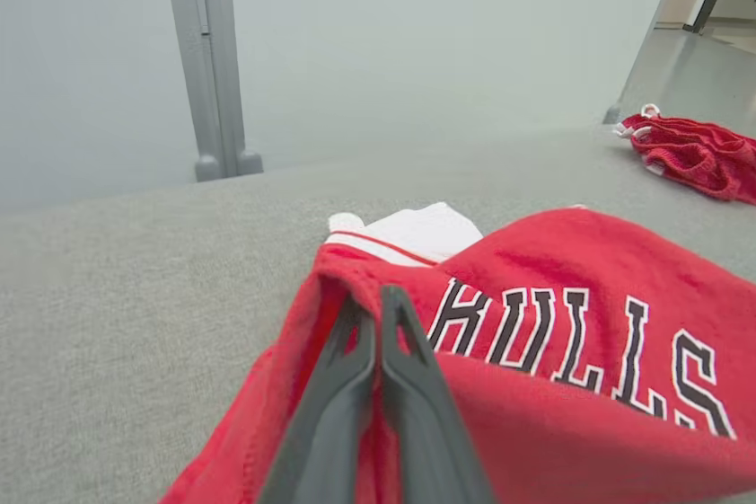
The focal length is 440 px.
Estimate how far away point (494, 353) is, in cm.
22.5
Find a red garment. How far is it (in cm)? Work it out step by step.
Location: (739, 169)
Edges: (703, 192), (723, 128)
Size in pixels = √((723 − 703)² + (192 − 128)²) = 67 px
Real size ≈ 6.9 cm
Depth = focal length × real size ÷ size in pixels = 440 × 6.9 ÷ 67 = 45.3 cm
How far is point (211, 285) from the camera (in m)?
0.28
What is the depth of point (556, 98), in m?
0.99
